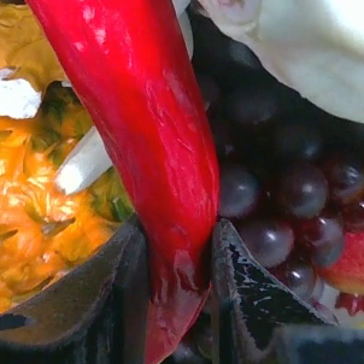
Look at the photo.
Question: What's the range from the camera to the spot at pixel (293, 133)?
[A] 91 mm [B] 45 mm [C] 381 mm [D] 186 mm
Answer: [D] 186 mm

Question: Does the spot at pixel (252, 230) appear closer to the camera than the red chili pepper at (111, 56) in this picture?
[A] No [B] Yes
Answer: [A] No

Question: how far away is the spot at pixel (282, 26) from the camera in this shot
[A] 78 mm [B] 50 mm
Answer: [A] 78 mm

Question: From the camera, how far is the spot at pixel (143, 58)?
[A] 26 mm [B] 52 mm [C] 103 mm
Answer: [C] 103 mm

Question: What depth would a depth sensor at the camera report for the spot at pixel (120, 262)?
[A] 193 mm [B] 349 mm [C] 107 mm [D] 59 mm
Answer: [C] 107 mm

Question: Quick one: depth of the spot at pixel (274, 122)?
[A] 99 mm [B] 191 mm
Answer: [B] 191 mm

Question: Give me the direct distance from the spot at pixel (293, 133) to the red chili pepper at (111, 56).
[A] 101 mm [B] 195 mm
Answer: [A] 101 mm

